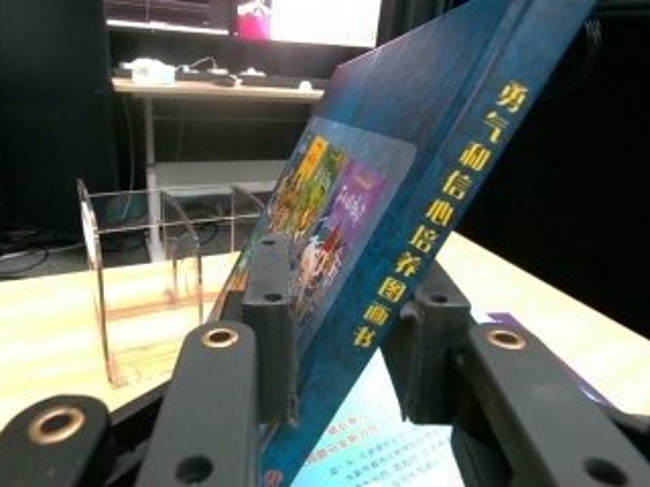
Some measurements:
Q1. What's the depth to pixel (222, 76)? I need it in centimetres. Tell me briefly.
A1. From where the picture was taken, pixel (222, 76) is about 159.1 centimetres away.

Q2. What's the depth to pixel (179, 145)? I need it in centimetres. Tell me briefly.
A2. From where the picture was taken, pixel (179, 145) is about 191.6 centimetres away.

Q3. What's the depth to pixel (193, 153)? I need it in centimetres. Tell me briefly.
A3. From where the picture was taken, pixel (193, 153) is about 195.8 centimetres away.

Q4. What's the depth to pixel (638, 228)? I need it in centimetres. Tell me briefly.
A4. From where the picture was taken, pixel (638, 228) is about 126.0 centimetres away.

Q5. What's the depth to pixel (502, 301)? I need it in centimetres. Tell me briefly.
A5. From where the picture was taken, pixel (502, 301) is about 57.7 centimetres away.

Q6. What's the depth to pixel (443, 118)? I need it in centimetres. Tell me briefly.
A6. From where the picture was taken, pixel (443, 118) is about 7.3 centimetres away.

